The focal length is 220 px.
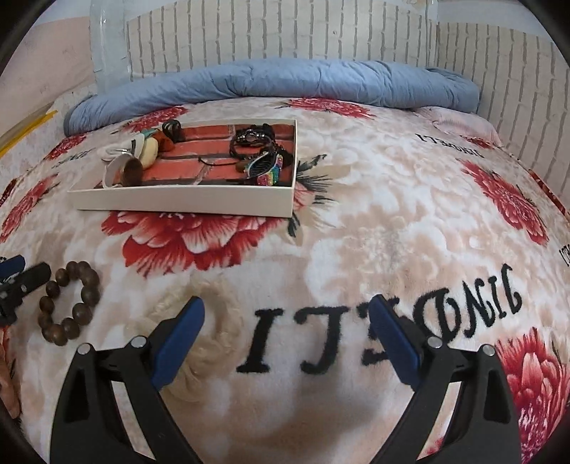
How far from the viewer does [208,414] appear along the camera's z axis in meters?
0.086

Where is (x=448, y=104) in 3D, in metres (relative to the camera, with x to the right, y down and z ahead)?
(0.646, -0.516, 0.576)

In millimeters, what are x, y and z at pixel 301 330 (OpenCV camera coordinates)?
(10, 62, 133)

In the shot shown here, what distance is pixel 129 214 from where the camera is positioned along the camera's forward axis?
0.214 meters

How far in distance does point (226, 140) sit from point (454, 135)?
2.412ft

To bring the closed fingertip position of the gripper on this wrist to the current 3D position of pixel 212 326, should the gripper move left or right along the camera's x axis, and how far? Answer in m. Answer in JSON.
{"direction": "left", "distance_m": 0.050}

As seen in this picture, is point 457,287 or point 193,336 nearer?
point 193,336

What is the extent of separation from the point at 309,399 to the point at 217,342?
6.7 cm

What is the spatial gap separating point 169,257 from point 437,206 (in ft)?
0.987

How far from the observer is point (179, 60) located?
811mm

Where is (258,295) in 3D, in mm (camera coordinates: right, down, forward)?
(-19, 44, 153)

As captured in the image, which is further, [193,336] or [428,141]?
[428,141]

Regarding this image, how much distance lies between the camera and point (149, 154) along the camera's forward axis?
0.266 metres

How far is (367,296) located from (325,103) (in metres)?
0.658

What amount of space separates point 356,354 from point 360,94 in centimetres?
80.8

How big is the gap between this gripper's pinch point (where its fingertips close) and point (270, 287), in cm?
3.2

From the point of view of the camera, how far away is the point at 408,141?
0.394m

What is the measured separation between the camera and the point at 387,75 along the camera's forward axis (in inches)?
23.92

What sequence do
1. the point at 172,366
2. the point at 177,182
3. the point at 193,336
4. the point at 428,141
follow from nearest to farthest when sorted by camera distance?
the point at 172,366
the point at 193,336
the point at 177,182
the point at 428,141

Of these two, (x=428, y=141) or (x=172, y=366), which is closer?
(x=172, y=366)

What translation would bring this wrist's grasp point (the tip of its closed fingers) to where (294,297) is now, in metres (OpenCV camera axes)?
(0.005, 0.008, 0.023)

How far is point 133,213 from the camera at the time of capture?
0.707 feet

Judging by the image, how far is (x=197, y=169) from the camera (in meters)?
0.276

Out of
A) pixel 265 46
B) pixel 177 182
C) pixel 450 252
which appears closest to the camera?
pixel 450 252

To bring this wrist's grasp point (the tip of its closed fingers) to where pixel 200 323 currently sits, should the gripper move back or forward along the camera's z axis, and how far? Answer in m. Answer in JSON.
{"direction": "back", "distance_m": 0.026}

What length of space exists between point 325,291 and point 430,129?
688mm

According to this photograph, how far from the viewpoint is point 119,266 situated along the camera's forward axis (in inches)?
6.30
